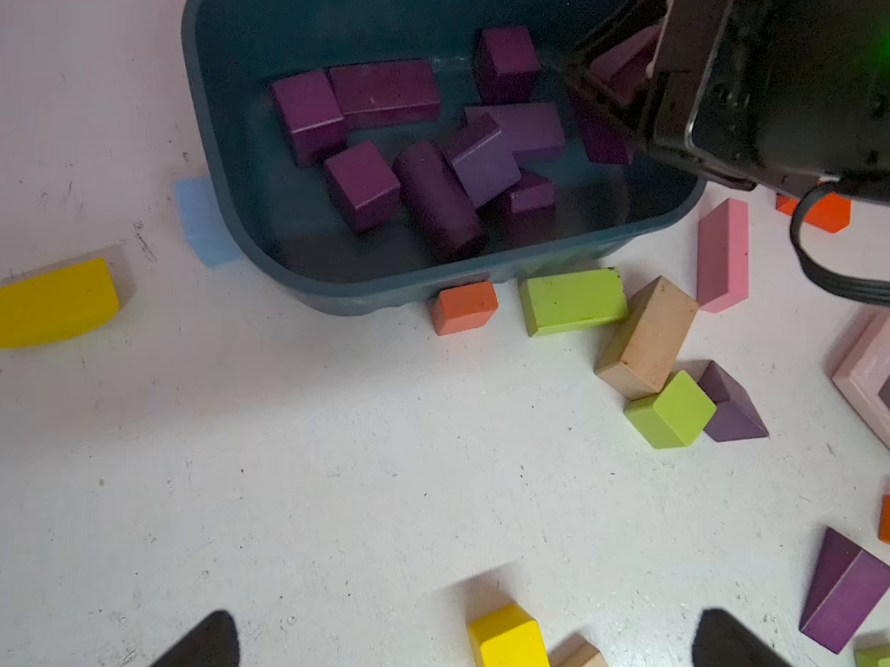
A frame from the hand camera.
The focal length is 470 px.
To reach the purple brick @ (306, 101) starting at the yellow cube @ (507, 647), which would be the wrong way to move in the image, left or right? Answer: right
Which side should I shove the purple brick @ (306, 101) from, left or right, so it slides out of the frame across the closer side edge? Answer: right
